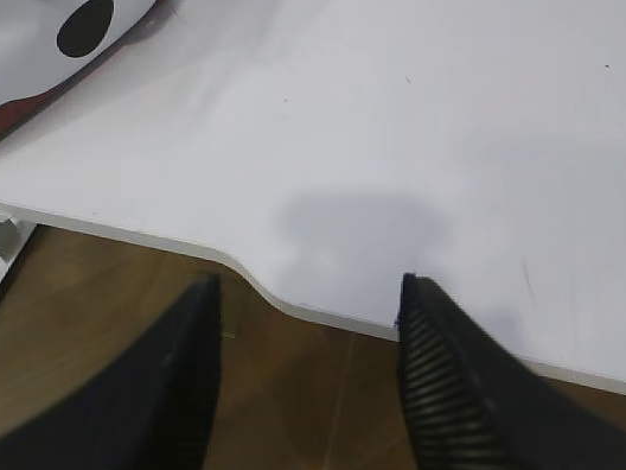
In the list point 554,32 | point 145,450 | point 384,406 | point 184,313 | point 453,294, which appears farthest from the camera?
point 384,406

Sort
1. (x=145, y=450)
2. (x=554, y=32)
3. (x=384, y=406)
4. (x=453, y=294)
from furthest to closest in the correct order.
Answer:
(x=384, y=406) > (x=554, y=32) > (x=453, y=294) > (x=145, y=450)

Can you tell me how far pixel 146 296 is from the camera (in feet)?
4.155

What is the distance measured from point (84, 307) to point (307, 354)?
0.485 m

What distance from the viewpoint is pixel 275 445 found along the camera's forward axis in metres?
1.103

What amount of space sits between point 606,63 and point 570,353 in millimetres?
242

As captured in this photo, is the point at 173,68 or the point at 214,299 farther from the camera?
the point at 173,68

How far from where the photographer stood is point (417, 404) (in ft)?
0.353

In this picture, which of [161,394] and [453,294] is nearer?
[161,394]

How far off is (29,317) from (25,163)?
969 mm

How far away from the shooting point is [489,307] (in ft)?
1.104

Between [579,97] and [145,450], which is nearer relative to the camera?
[145,450]

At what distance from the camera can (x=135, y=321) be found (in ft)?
4.058

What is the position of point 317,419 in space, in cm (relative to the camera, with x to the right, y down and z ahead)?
(0.8, 34.6, 112.7)

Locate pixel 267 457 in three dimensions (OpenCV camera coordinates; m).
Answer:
(-0.083, 0.402, 1.093)

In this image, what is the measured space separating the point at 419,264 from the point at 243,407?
870 millimetres

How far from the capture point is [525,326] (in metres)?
0.331

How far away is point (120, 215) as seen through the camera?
0.368 m

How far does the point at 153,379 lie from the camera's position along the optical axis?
0.082 metres

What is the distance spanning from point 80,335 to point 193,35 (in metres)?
0.930

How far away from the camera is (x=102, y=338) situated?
1.217 meters

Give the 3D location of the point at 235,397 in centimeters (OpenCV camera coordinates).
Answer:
(-15.0, 31.1, 115.1)

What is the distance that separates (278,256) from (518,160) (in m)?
0.176
